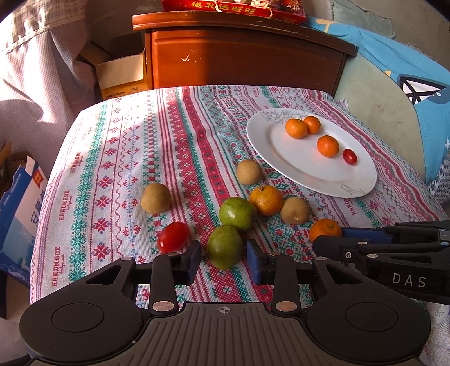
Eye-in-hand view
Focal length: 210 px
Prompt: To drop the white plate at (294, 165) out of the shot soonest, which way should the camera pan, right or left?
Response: left

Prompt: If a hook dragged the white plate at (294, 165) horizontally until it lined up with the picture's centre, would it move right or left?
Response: left

